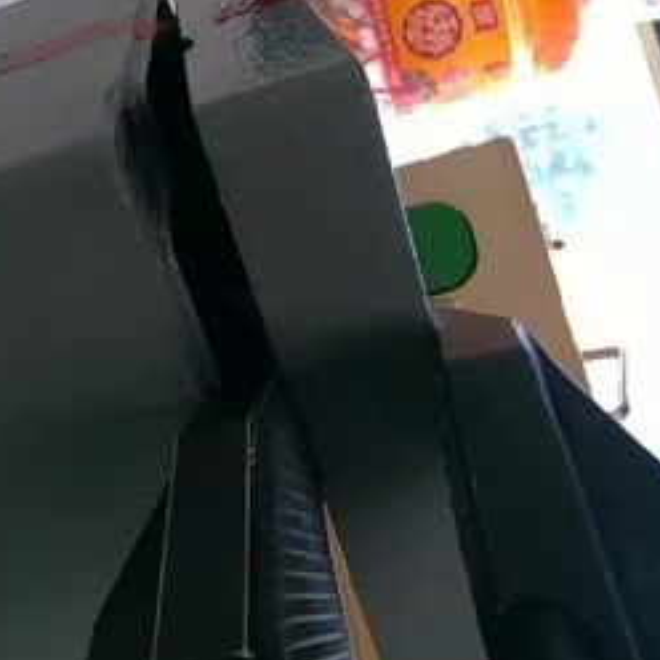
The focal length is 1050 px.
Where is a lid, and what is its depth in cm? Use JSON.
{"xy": [315, 320], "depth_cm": 9.4}
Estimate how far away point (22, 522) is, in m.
0.098
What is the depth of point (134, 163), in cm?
8.9
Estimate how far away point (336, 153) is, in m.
0.087
